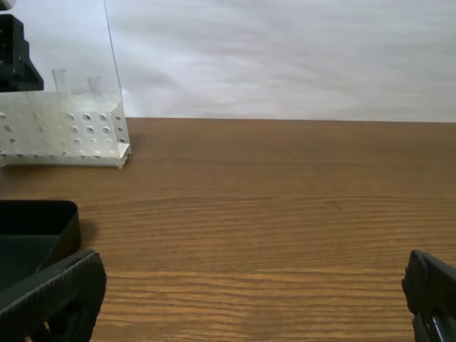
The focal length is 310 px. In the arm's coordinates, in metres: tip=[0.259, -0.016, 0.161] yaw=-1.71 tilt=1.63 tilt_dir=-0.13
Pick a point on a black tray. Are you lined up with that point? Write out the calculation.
Black tray: at (3, 241)
Spot straight below the gripper: below the picture
Error right in the picture: about -0.268 m
Error up in the picture: about 0.151 m
Picture right, in the arm's axes = (cos(yaw), sin(yaw)) = (cos(-1.71), sin(-1.71)) = (-0.139, -0.990)
Picture up, in the arm's axes = (-sin(yaw), cos(yaw)) = (0.990, -0.139)
Move = error right * picture right + error up * picture up = -0.268 * (-0.139, -0.990) + 0.151 * (0.990, -0.139) = (0.187, 0.244) m
Goal = tip + move = (0.259, -0.016) + (0.187, 0.244) = (0.446, 0.228) m
Distance to move = sqrt(0.187^2 + 0.244^2) = 0.307 m
Lined up (within 0.02 m)? 0.307 >= 0.02, so no
